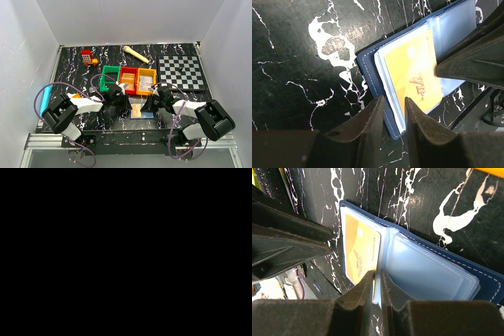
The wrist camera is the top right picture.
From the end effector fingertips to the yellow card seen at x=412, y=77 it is 3 centimetres.
